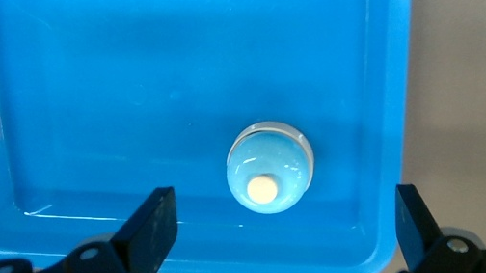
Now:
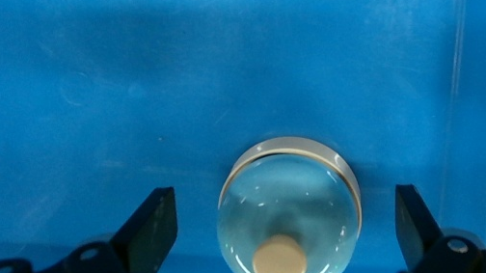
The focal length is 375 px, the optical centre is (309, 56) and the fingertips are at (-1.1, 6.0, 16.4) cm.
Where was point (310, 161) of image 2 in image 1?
[282, 136]
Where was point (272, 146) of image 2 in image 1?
[260, 126]
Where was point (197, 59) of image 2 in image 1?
[213, 58]
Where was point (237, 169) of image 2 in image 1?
[239, 140]
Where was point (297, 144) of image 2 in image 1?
[275, 125]
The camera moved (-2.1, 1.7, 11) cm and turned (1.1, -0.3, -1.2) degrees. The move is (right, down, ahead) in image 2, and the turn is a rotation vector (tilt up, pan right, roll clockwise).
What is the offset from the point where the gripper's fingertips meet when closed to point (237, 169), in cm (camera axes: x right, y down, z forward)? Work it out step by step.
Same point in image 1: (239, 140)
Lens distortion: small
With the camera's turn undone = (239, 140) rotated by (-1.1, 0.3, 1.2) degrees = (239, 146)
Parallax in y = 146 - 169 = -23 px
Pixels from centre = 146 - 56 = 90 px
Depth = (focal length × move down - pixels from centre × move ahead) / parallax = (375 × 1.7 - 90 × 11) / (-23) = (637.5 - 990) / (-23) = -352.5 / (-23) = 15.3 cm
Right of the camera = (x - centre x) × depth / focal length = (237 - 309) × 15.3 / 375 = -2.9 cm
Down from the camera = (y - centre y) × depth / focal length = (169 - 56) × 15.3 / 375 = 4.6 cm
From the fingertips = (right, down, depth) - fingertips = (-2.9, 4.6, 15.3) - (-1.1, 6.0, 16.4) = (-1.8, -1.4, -1.1) cm
Between the fingers? maybe
